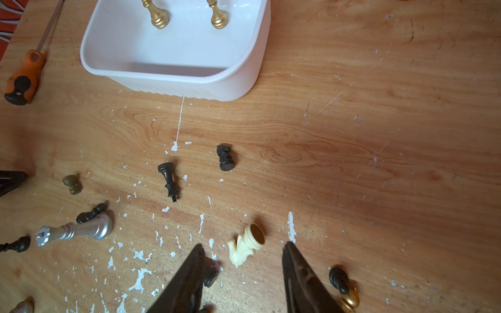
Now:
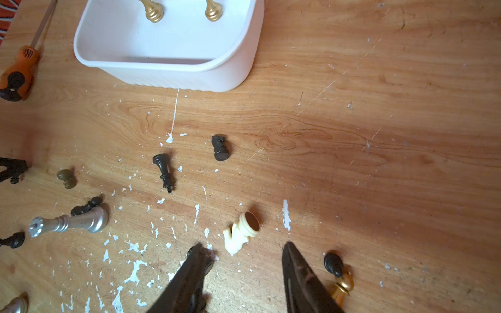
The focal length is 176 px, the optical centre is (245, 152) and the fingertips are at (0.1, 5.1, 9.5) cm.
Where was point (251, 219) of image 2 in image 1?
[256, 230]
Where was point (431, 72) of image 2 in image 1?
[440, 86]
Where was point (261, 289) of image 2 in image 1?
[265, 302]
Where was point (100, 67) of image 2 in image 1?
[107, 76]
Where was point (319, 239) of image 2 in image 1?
[325, 253]
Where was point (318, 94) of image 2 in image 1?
[325, 105]
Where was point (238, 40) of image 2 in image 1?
[245, 53]
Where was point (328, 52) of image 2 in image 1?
[335, 63]
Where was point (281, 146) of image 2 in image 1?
[287, 157]
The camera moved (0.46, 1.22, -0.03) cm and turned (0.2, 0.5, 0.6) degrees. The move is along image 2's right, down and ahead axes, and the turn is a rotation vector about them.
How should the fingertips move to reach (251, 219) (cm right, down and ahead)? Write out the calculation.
Match in image 1: (256, 230)
Lens distortion: small
With the camera's turn undone = (256, 230) rotated by (-0.2, -0.5, -0.6) degrees = (255, 231)
Parallax in y = 231 - 219 = 12 px
Pixels from centre = 231 - 152 = 79 px
Depth = (focal length × move down - pixels from centre × move ahead) / parallax = (176 × 1.22 - 79 × (-0.03)) / 12 = (214.72 - (-2.37)) / 12 = 217.09 / 12 = 18.1 cm
Right of the camera ≈ 0.7 cm
Down from the camera ≈ 6.4 cm
Offset = (right, down, depth) - fingertips = (0.7, 6.4, 18.1) - (0.1, 5.1, 9.5) = (0.6, 1.3, 8.6) cm
Between the fingers? no
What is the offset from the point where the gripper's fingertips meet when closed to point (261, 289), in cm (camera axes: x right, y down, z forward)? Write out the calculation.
Match in image 1: (265, 302)
Lens distortion: small, but non-square pixels can throw off triangulation
Estimated depth ≈ 17.5 cm
Right of the camera ≈ 1.6 cm
Down from the camera ≈ 12.8 cm
Offset = (right, down, depth) - fingertips = (1.6, 12.8, 17.5) - (0.1, 5.1, 9.5) = (1.5, 7.7, 8.0) cm
Between the fingers? no
